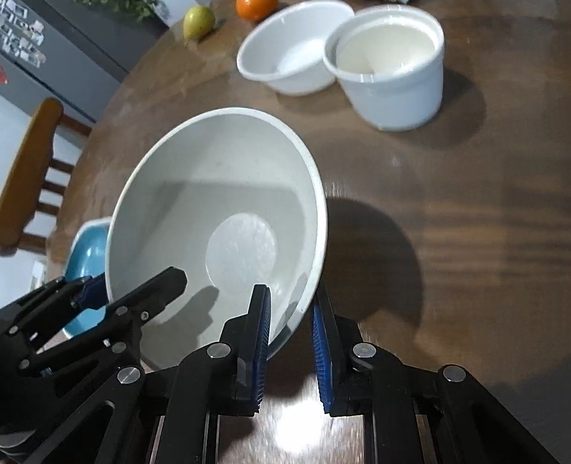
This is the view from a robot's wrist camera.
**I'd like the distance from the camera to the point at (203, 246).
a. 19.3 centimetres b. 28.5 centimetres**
a

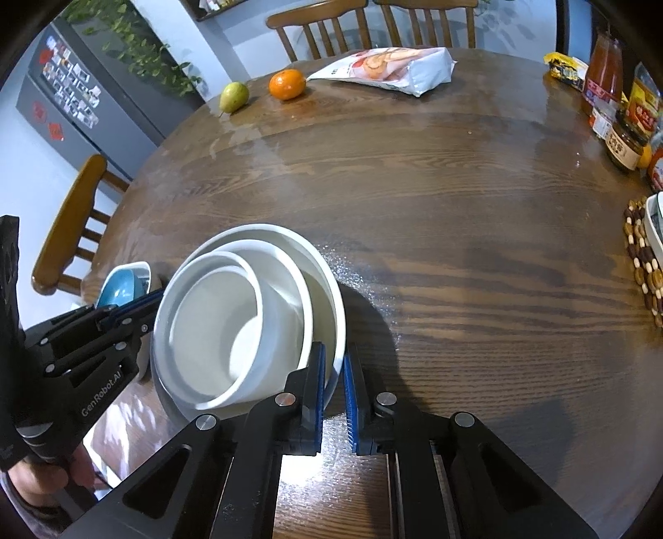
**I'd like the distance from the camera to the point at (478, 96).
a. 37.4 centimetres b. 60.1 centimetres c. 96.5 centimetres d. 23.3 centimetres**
d

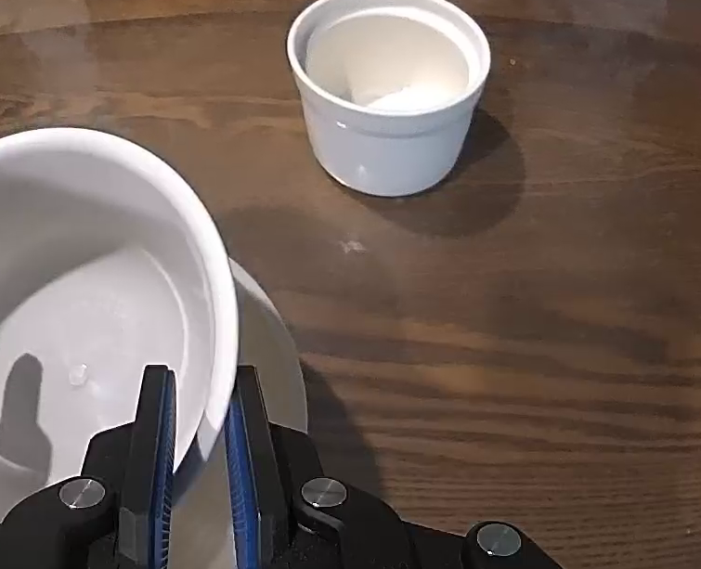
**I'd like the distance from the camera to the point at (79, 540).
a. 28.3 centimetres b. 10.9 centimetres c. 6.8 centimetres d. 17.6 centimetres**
c

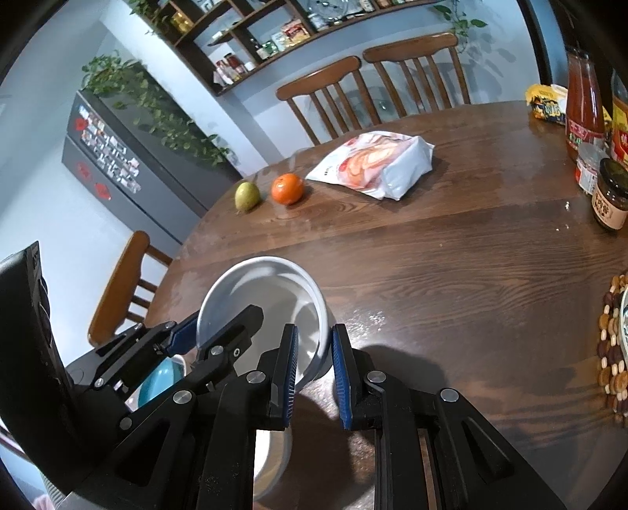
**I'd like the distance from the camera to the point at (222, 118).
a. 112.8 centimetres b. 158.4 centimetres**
a

